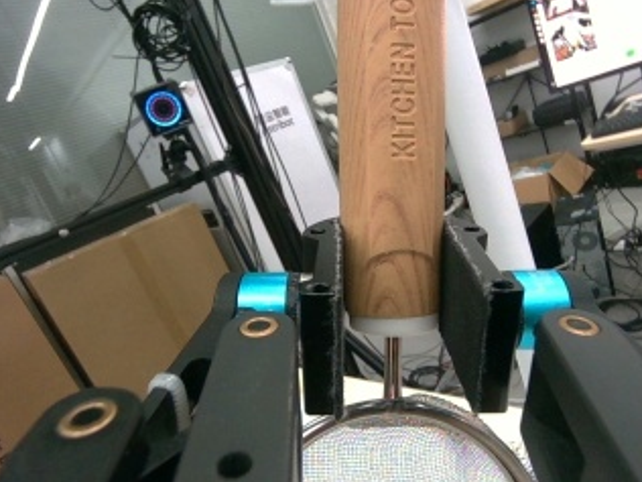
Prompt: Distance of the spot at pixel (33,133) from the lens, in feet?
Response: 8.3 ft.

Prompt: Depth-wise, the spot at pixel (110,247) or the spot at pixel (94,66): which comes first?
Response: The spot at pixel (110,247).

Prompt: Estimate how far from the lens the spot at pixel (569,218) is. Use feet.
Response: 5.1 ft.

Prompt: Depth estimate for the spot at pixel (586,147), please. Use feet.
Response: 4.2 ft.

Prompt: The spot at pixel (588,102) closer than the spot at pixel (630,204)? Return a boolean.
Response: False

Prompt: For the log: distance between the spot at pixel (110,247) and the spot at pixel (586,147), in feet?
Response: 6.1 ft.

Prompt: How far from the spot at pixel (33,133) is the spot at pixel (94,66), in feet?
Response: 1.8 ft.

